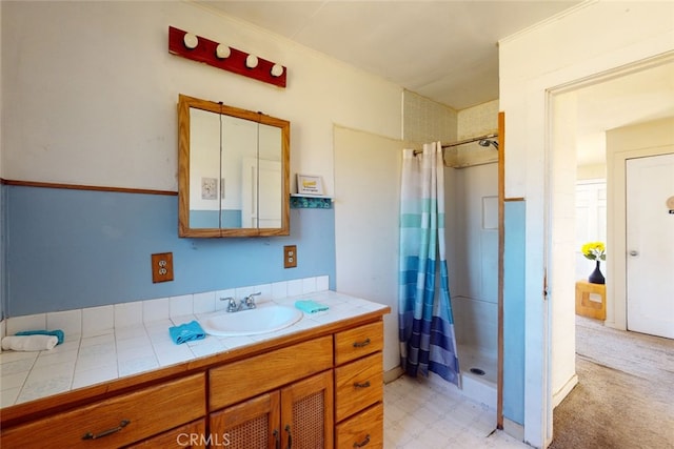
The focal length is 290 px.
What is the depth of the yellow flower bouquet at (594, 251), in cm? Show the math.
Edge pixels: (580, 250), (605, 250)
Actual span ~ 36.5 cm
Span in pixels = 605 - 580 = 25 px
Depth = focal length * actual span / span in pixels = 290 * 36.5 / 25 = 423.4 cm
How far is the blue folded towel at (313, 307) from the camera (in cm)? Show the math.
Edge pixels: (295, 306), (328, 306)
Actual span ~ 17.0 cm
Span in pixels = 328 - 295 = 33 px
Depth = focal length * actual span / span in pixels = 290 * 17.0 / 33 = 149.4 cm
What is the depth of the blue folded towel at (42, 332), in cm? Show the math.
Edge pixels: (15, 335), (64, 335)
Actual span ~ 18.6 cm
Span in pixels = 64 - 15 = 49 px
Depth = focal length * actual span / span in pixels = 290 * 18.6 / 49 = 110.1 cm
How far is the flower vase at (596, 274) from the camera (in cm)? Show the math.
Edge pixels: (597, 260), (597, 284)
Actual span ~ 31.4 cm
Span in pixels = 284 - 260 = 24 px
Depth = focal length * actual span / span in pixels = 290 * 31.4 / 24 = 379.4 cm
